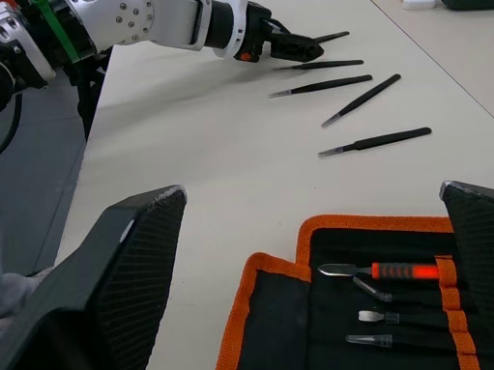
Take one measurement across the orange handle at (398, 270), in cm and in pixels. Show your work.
Real size ≈ 4.0 cm
Endpoints: (371, 270), (438, 272)
Size in pixels = sqrt((438 - 371)^2 + (272 - 270)^2) = 67 px
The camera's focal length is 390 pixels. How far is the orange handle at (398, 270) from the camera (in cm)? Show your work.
Depth = focal length * real size / size in pixels = 390 * 4.0 / 67 = 23.3 cm
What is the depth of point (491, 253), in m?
0.080
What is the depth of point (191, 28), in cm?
38.1
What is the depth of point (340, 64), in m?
0.454
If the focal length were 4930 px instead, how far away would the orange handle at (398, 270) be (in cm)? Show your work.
Depth = focal length * real size / size in pixels = 4930 * 4.0 / 67 = 294.3 cm
